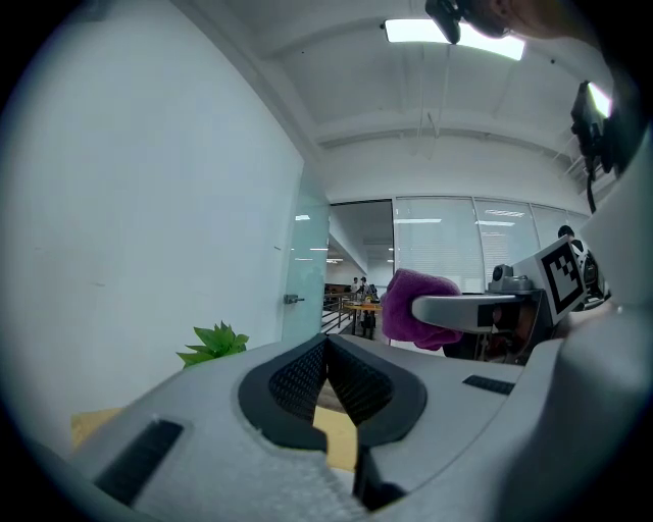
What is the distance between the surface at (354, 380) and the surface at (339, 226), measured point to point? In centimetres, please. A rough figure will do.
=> About 294 centimetres, straight-line.
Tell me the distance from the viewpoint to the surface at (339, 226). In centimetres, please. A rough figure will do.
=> That's 292 centimetres.
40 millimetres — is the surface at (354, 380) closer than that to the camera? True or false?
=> false
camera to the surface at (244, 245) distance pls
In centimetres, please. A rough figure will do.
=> About 88 centimetres.
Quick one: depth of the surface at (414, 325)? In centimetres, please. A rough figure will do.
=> Roughly 13 centimetres.
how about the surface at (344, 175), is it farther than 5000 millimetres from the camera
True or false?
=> false
